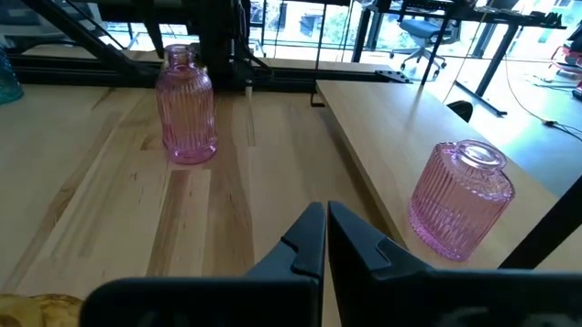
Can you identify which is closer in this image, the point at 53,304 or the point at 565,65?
the point at 53,304

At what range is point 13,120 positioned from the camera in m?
0.390

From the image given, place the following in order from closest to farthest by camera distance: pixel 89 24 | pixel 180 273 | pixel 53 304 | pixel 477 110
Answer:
pixel 53 304, pixel 180 273, pixel 89 24, pixel 477 110

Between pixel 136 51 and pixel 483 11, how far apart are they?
8.034 ft

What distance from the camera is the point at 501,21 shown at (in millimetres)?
2197

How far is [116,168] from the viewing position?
339mm

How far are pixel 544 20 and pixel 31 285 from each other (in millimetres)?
3159

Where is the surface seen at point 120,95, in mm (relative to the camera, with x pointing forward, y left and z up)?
(475, 270, 108)

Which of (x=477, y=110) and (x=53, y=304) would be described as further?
(x=477, y=110)

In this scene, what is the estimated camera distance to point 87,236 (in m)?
0.264

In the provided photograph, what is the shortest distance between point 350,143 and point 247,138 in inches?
5.69

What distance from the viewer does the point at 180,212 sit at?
0.296 metres

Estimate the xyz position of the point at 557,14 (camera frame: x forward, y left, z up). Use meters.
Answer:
(2.216, -2.042, 1.144)

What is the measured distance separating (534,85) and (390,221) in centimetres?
420.3

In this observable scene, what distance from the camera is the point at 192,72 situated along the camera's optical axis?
31.5 centimetres

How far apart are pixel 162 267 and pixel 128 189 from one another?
11.0 cm

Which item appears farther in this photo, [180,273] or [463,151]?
[180,273]

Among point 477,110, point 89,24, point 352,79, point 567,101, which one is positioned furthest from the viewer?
point 567,101

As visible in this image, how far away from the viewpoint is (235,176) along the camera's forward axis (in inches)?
13.73

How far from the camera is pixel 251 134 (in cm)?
42.5

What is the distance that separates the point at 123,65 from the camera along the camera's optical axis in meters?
0.482

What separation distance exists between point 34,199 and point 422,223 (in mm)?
361

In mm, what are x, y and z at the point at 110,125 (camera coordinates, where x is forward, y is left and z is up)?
(404, 244, 51)
